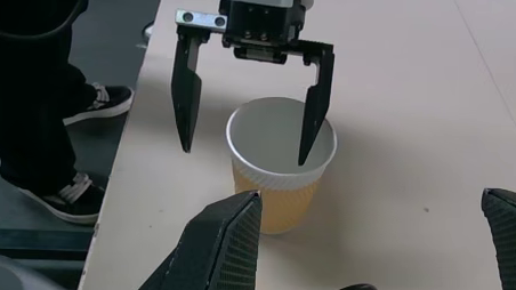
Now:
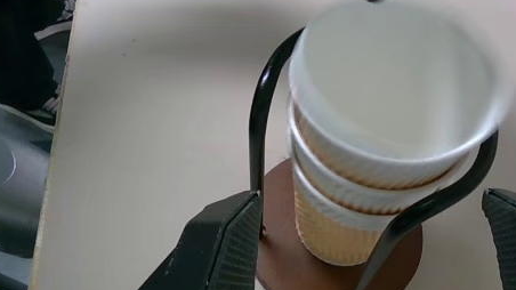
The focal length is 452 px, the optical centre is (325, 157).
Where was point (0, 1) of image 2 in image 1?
[39, 97]
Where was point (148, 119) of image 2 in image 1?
out of view
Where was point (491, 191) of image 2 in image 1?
on the gripper
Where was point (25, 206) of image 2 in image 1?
out of view
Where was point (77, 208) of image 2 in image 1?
out of view
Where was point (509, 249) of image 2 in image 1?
on the gripper
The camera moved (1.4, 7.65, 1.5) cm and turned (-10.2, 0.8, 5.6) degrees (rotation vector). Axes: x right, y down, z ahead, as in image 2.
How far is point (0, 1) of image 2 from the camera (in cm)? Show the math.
In image 1: (39, 97)
Lens distortion: too large to triangulate
Estimated depth ≈ 85.2 cm
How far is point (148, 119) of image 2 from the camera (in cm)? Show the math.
In image 1: out of view, so can't triangulate
Estimated depth ≈ 29.9 cm
